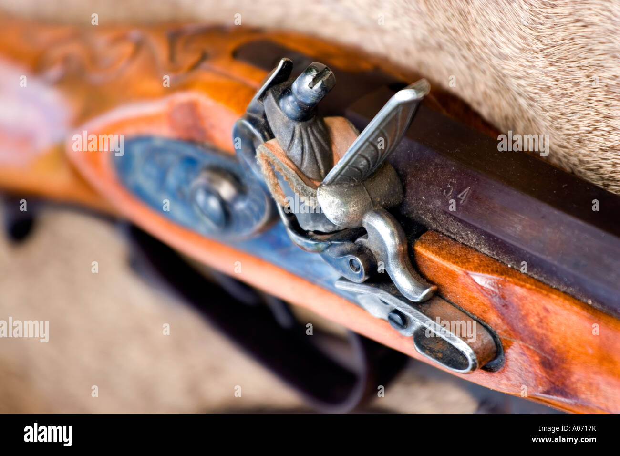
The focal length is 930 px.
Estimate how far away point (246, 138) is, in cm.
25.8
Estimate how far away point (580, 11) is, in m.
0.22
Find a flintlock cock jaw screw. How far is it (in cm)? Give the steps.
Location: (303, 120)
Edges: (299, 76), (309, 177)
Size in the image = √((309 - 299)² + (177 - 76)²) = 101 px
Physical size ≈ 2.7 cm
Depth = focal length × physical size / size in the image = 930 × 2.7 / 101 = 24.9 cm
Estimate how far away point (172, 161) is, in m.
0.30
